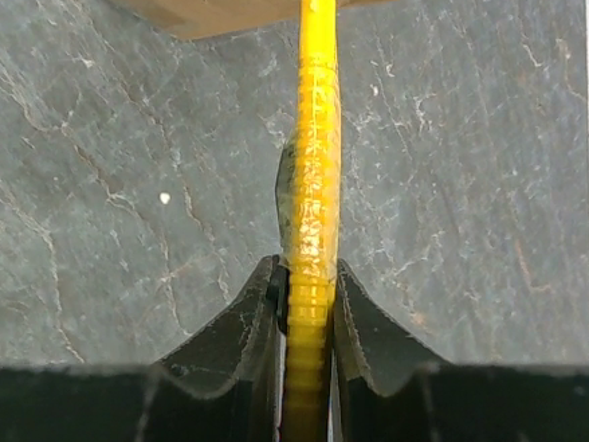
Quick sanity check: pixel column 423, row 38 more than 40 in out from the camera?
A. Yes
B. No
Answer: B.
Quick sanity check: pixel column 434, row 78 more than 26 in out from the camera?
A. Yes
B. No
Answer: B.
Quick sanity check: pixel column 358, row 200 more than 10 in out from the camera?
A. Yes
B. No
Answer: A.
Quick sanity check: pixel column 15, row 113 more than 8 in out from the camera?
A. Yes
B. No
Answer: A.
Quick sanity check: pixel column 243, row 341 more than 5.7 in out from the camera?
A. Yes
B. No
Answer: B.
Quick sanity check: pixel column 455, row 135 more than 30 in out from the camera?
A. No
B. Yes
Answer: A.
